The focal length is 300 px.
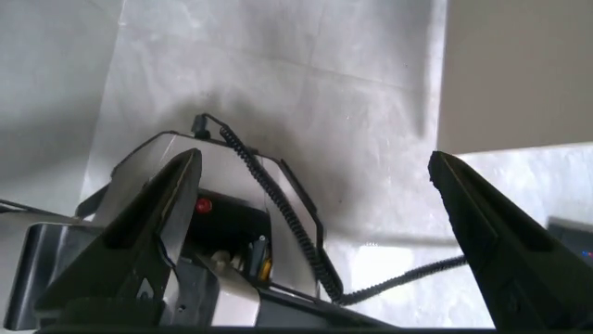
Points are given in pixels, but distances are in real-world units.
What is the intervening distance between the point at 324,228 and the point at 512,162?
1.534 ft

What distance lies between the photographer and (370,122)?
746mm

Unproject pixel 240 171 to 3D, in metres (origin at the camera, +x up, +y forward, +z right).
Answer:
(-0.008, 0.554, -0.099)

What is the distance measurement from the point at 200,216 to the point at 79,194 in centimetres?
52.1

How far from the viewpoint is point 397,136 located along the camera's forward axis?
739 millimetres

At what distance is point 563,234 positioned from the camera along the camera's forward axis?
26.59 inches

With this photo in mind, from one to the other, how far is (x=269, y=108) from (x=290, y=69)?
112 millimetres

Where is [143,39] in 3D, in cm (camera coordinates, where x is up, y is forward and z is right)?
(34.5, 82.0, -41.1)

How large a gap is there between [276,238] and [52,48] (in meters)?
0.663

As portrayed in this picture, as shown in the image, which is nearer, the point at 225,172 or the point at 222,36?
the point at 225,172

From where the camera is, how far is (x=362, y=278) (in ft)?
2.473

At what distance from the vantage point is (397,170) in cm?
74.0

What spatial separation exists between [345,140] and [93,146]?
0.690 meters

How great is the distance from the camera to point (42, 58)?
66.7 cm

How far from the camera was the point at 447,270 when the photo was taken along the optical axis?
0.724 meters

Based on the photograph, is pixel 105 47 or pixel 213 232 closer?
pixel 213 232

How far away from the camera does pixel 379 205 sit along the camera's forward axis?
0.745 metres

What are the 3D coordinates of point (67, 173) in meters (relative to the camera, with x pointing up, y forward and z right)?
(-0.017, 0.801, -0.604)

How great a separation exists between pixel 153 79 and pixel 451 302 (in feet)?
3.121

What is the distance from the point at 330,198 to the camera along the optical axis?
0.760 metres
